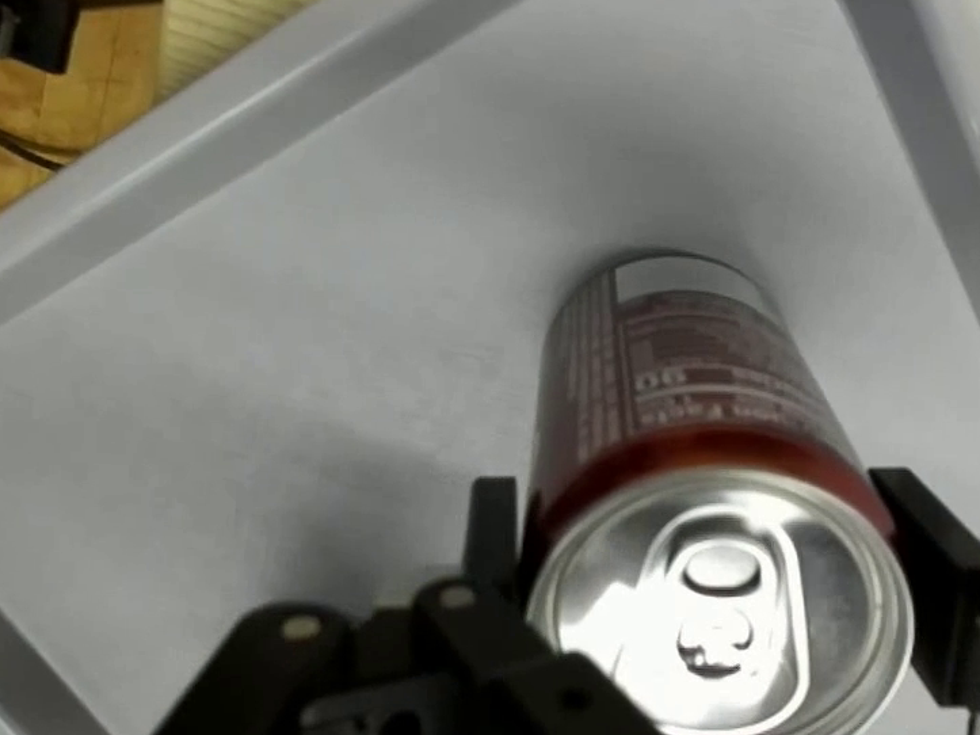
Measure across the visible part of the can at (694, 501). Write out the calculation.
Real span ≈ 5.0 cm
Edge pixels: (529, 501), (880, 501)
Apparent span = 880 − 529 = 351 px
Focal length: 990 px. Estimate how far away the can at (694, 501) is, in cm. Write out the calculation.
Distance = focal length × real span / apparent span = 990 × 5.0 / 351 = 14.1 cm
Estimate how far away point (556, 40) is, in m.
0.207
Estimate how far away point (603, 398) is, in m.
0.160
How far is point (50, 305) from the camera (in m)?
0.243
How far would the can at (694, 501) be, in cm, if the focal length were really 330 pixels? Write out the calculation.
Distance = focal length × real span / apparent span = 330 × 5.0 / 351 = 4.7 cm
